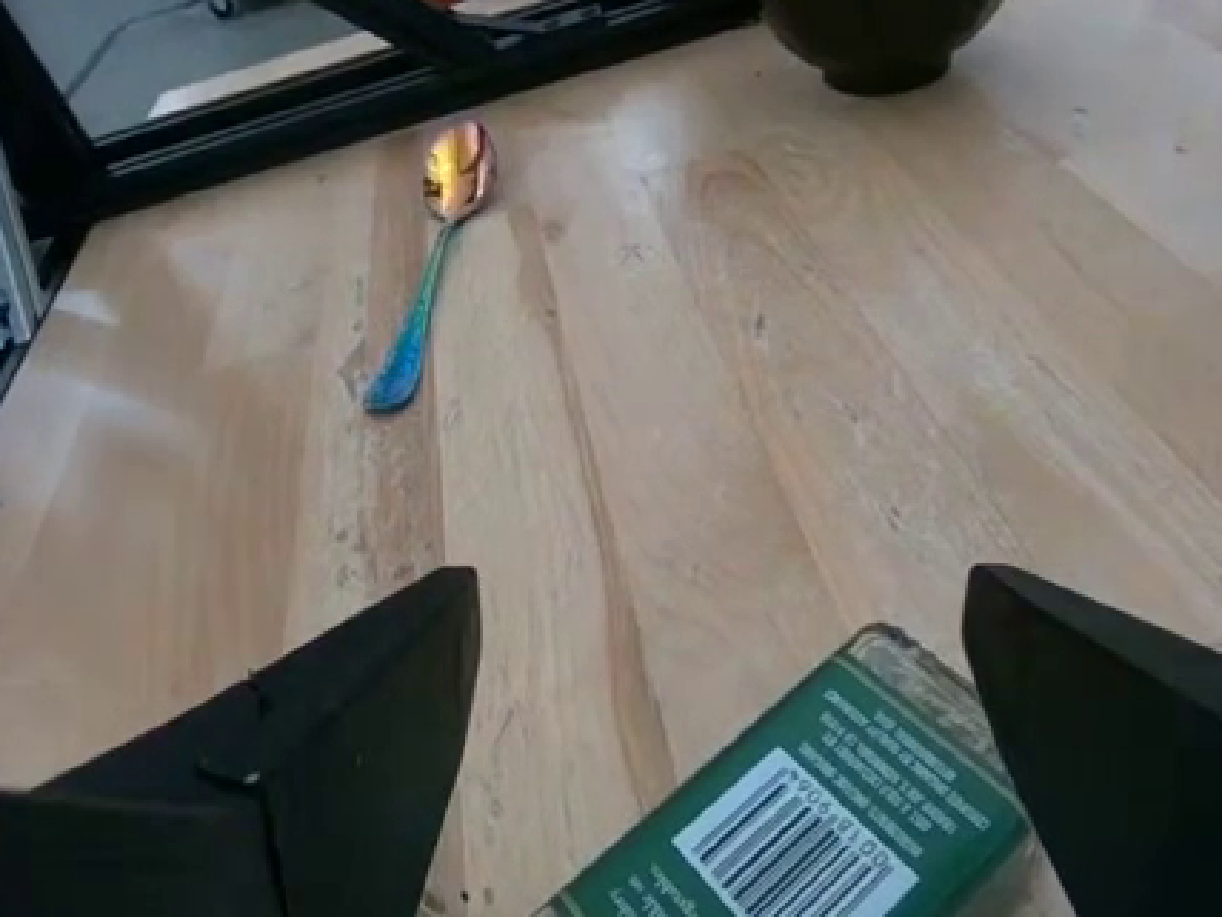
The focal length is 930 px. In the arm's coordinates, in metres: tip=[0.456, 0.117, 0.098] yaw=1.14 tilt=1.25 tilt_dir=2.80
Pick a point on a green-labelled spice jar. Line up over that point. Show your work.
Green-labelled spice jar: pixel (812, 824)
Where the gripper would land: (785, 811)
Offset right in the image ≈ 0.003 m
Offset up in the image ≈ -0.003 m
Image right, in the arm's axes = (cos(yaw), sin(yaw)) = (cos(1.14), sin(1.14)) = (0.418, 0.909)
Image up, in the arm's axes = (-sin(yaw), cos(yaw)) = (-0.909, 0.418)
Move = offset right × image right + offset up × image up = 0.003 × (0.418, 0.909) + (-0.003) × (-0.909, 0.418) = (0.004, 0.001) m
Goal = tip + move = (0.456, 0.117) + (0.004, 0.001) = (0.460, 0.118) m
Length of the move = √(0.004² + 0.001²) = 0.004 m
Lined up before the move (within 0.02 m)? 0.004 < 0.02, so yes
